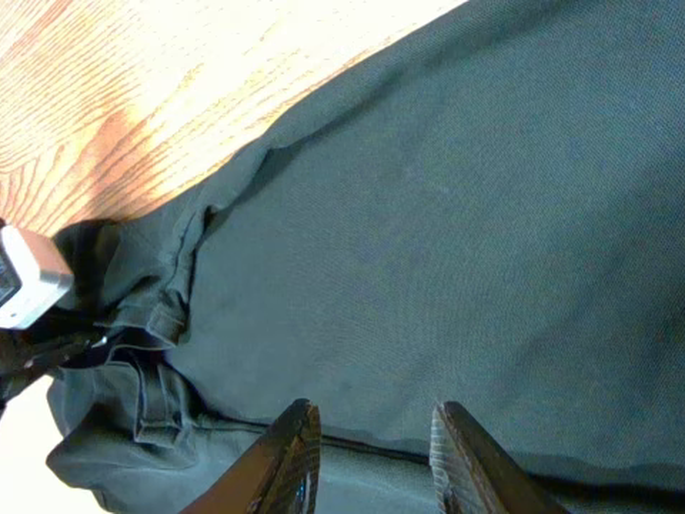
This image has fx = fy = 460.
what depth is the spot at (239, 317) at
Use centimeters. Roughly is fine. 31 centimeters.
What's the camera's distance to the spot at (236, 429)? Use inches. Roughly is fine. 13 inches.
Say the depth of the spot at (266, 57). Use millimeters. 246 millimeters.
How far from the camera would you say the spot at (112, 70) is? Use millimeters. 330 millimeters.
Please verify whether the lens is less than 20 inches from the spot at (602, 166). Yes.
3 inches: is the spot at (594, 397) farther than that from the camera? Yes.
